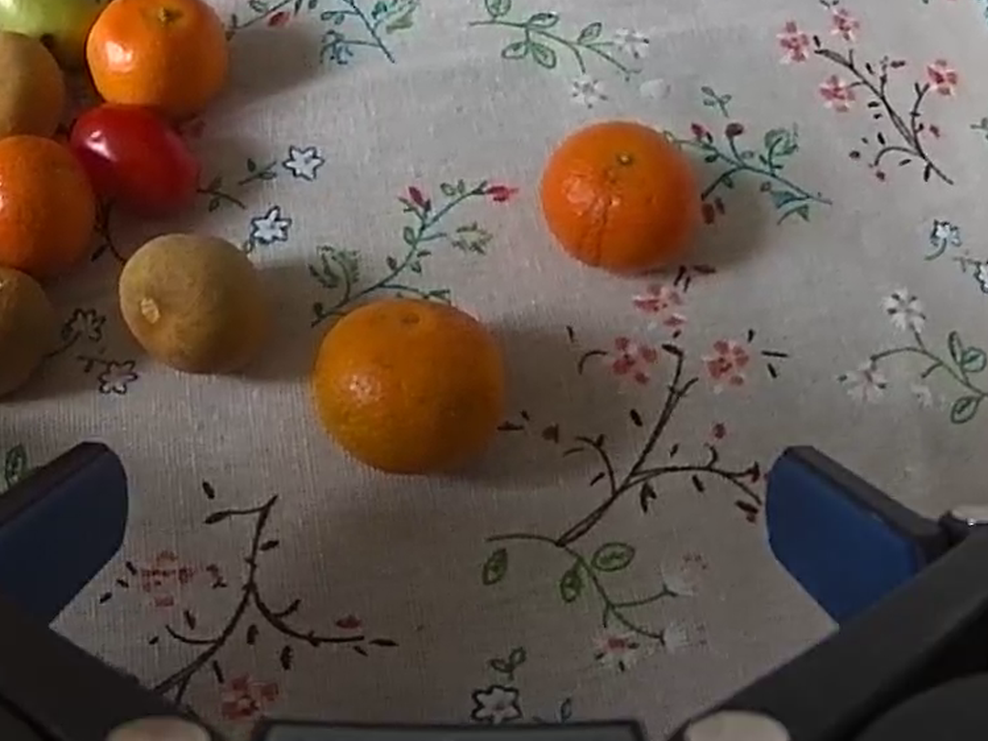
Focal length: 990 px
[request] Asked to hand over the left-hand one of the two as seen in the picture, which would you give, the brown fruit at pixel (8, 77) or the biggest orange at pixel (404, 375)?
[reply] The brown fruit.
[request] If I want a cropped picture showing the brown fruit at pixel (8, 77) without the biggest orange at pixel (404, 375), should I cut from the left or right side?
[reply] Right.
